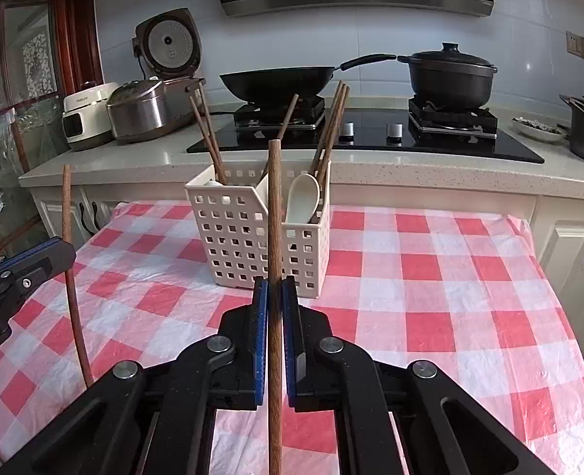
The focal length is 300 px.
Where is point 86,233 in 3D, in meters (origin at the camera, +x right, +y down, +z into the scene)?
(-0.661, -0.001, 0.799)

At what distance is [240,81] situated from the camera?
0.655 metres

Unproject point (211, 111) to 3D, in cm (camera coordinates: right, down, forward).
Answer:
(-31.0, -48.5, 104.7)

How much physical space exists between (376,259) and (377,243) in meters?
0.039

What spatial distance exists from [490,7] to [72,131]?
152.4 centimetres

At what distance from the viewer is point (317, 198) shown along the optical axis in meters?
0.318

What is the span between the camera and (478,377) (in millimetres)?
237

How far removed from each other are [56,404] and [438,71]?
2.926 feet

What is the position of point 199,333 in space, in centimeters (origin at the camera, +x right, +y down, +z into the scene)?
(-10.6, 11.3, 32.5)

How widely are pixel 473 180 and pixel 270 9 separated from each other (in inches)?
32.30

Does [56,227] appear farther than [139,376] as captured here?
Yes

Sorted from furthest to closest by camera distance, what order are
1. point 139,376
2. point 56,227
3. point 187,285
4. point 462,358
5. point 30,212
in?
point 30,212, point 56,227, point 187,285, point 462,358, point 139,376

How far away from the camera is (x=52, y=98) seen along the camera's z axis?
1.053m

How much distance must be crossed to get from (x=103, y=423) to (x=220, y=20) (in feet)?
3.964

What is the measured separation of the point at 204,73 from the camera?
39.83 inches

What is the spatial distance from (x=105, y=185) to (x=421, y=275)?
74.9 centimetres

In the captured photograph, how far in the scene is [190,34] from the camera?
831mm

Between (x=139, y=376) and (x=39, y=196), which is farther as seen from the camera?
(x=39, y=196)

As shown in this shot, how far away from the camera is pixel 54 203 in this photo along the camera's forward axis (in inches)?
30.76

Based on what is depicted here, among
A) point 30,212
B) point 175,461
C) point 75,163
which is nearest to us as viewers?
point 175,461

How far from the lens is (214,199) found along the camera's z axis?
316 millimetres

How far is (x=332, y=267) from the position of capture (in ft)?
1.350

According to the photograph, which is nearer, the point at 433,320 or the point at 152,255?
the point at 433,320
